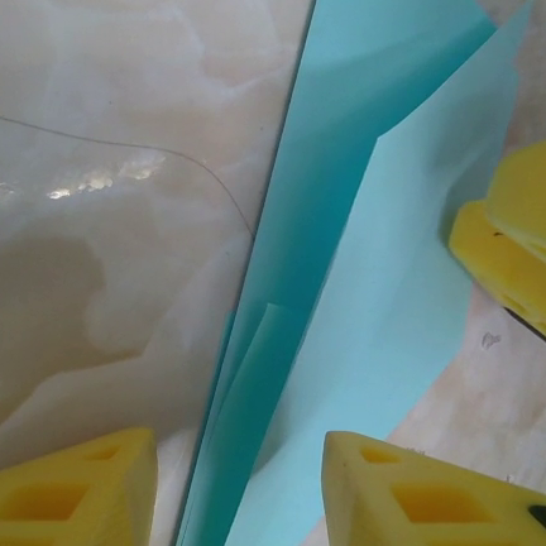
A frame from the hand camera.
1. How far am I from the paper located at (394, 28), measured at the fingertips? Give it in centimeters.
10.7 cm.
